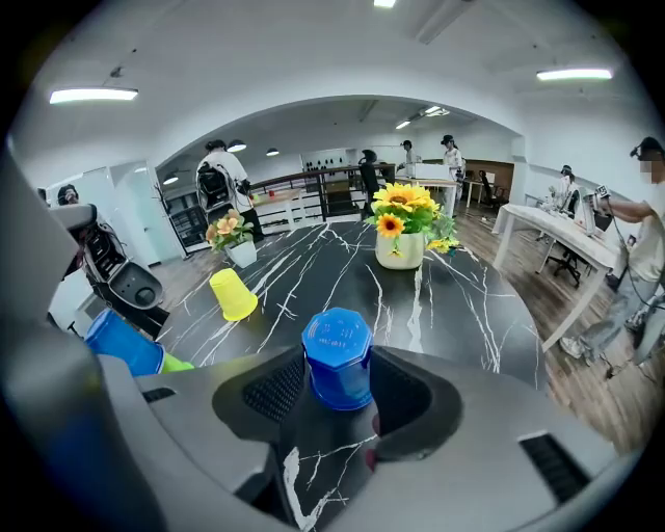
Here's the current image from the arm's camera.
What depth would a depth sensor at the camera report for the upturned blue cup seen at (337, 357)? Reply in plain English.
Roughly 10.1 cm from the viewpoint.
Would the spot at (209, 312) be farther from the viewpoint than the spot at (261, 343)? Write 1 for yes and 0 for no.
1
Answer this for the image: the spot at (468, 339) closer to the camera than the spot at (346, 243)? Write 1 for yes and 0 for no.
1
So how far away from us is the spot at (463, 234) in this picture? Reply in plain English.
Estimated at 216.4 cm.
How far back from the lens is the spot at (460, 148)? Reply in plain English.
Depth: 336.6 cm.
